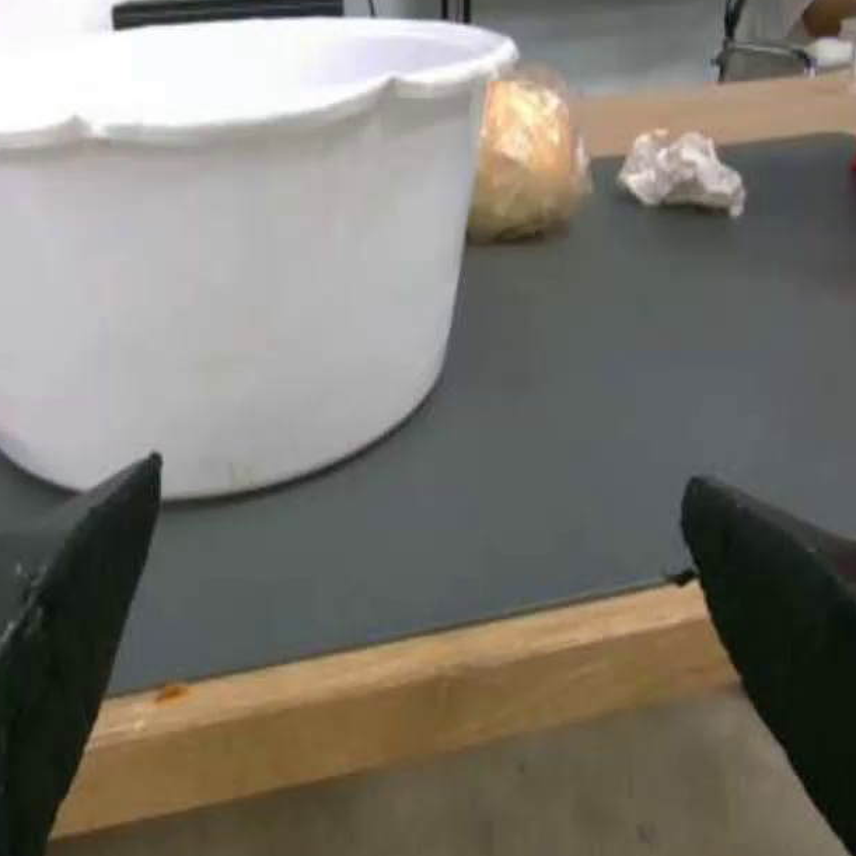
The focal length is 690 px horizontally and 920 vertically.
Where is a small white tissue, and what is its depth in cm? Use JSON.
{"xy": [682, 171], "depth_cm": 41.4}
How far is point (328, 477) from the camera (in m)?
0.225
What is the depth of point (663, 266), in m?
0.355
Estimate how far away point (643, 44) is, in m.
3.101
